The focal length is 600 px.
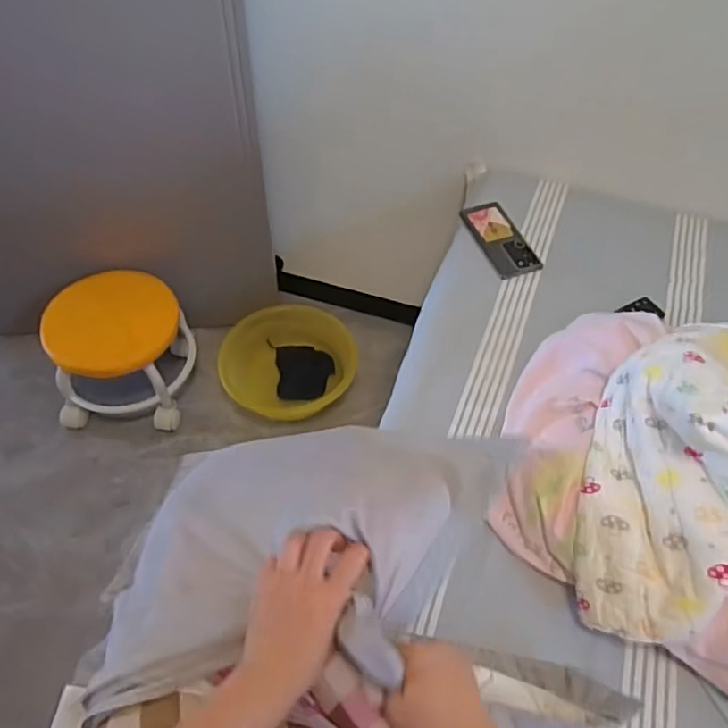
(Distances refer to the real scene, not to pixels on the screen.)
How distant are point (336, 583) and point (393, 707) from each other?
3.84 inches

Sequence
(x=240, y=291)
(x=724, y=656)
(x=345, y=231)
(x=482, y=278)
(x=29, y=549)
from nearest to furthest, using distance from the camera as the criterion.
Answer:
(x=724, y=656) → (x=482, y=278) → (x=29, y=549) → (x=240, y=291) → (x=345, y=231)

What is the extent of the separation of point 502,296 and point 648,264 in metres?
0.26

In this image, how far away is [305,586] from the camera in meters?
0.48

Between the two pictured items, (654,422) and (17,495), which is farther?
(17,495)

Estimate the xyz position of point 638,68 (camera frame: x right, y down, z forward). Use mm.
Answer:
(546, -589, 1206)

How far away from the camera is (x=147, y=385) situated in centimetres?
124.1

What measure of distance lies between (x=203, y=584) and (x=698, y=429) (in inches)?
18.29

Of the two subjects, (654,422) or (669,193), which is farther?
(669,193)

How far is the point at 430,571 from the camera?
0.55m

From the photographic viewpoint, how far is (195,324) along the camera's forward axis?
4.349 feet

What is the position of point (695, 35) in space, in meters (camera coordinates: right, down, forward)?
(0.632, -0.627, 1.155)

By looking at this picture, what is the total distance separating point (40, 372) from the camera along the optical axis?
1322mm

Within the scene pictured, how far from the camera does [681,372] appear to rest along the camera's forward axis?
0.59 metres

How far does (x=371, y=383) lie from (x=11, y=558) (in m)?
0.77

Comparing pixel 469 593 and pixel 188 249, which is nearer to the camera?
pixel 469 593

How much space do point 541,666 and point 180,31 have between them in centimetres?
111.1

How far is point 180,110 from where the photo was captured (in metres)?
1.13

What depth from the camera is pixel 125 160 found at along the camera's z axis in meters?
1.15

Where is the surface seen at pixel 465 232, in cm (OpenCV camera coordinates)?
(16.7, -21.5, 99.1)

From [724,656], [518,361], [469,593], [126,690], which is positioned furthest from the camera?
[518,361]

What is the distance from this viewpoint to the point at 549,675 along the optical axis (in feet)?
1.91

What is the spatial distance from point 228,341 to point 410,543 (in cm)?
88.7
